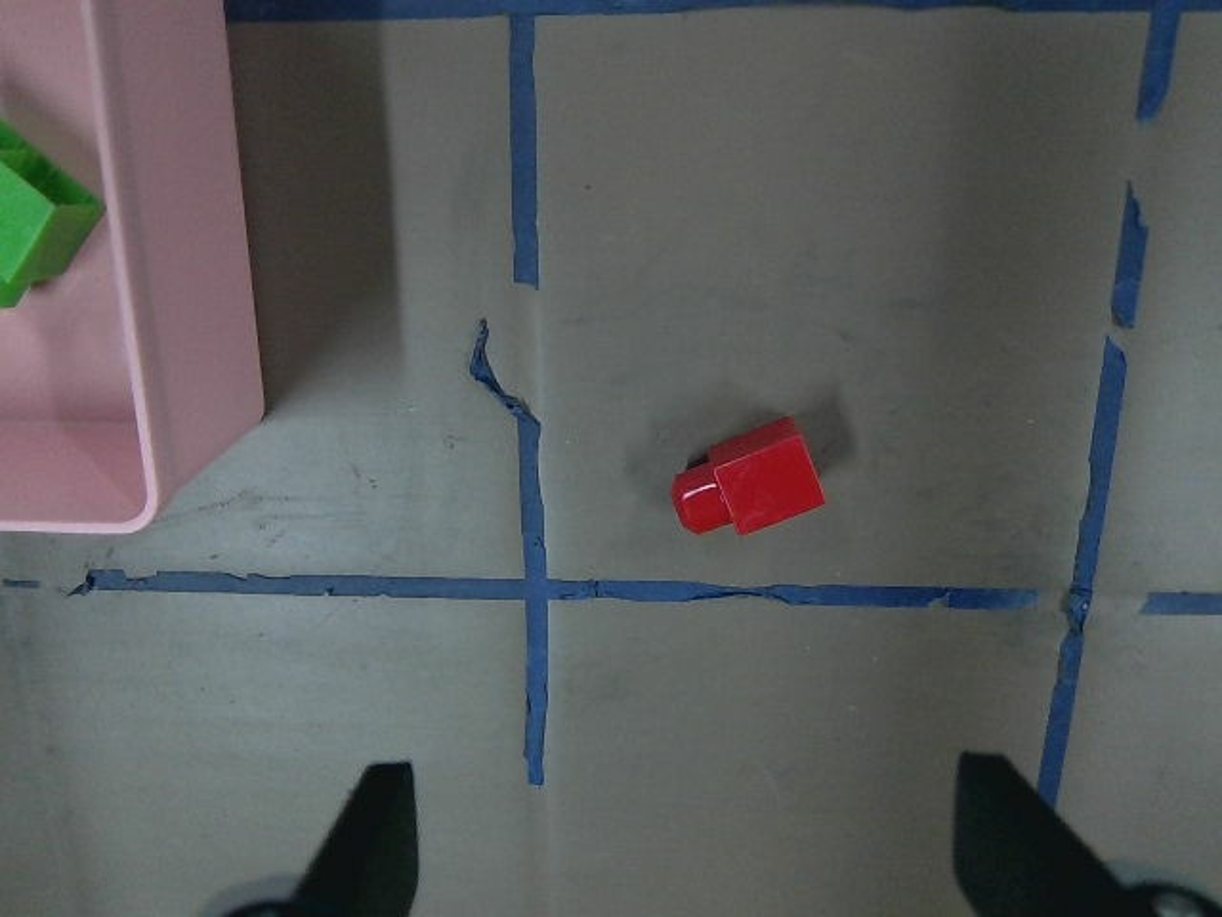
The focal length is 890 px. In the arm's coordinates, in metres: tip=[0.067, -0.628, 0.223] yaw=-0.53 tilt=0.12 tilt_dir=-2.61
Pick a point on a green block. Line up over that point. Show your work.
Green block: pixel (48, 214)
Going straight down, the gripper lands at: (672, 495)
Error right in the picture ≈ -0.230 m
Error up in the picture ≈ 0.116 m
Picture right, in the arm's axes = (cos(yaw), sin(yaw)) = (cos(-0.53), sin(-0.53)) = (0.863, -0.506)
Picture up, in the arm's axes = (-sin(yaw), cos(yaw)) = (0.506, 0.863)
Move = error right × picture right + error up × picture up = -0.230 × (0.863, -0.506) + 0.116 × (0.506, 0.863) = (-0.140, 0.216) m
New position = tip + move = (0.067, -0.628) + (-0.140, 0.216) = (-0.073, -0.412) m
Distance to move = √((-0.140)² + 0.216²) = 0.257 m
Lined up before moving (within 0.02 m)? 0.257 ≥ 0.02, so no
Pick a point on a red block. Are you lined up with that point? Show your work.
Red block: pixel (757, 482)
Going straight down, the gripper lands at: (672, 495)
Error right in the picture ≈ 0.033 m
Error up in the picture ≈ 0.008 m
Picture right, in the arm's axes = (cos(yaw), sin(yaw)) = (cos(-0.53), sin(-0.53)) = (0.863, -0.506)
Picture up, in the arm's axes = (-sin(yaw), cos(yaw)) = (0.506, 0.863)
Move = error right × picture right + error up × picture up = 0.033 × (0.863, -0.506) + 0.008 × (0.506, 0.863) = (0.033, -0.010) m
New position = tip + move = (0.067, -0.628) + (0.033, -0.010) = (0.100, -0.638) m
Distance to move = √(0.033² + (-0.010)²) = 0.034 m
Lined up (within 0.02 m)? 0.034 ≥ 0.02, so no
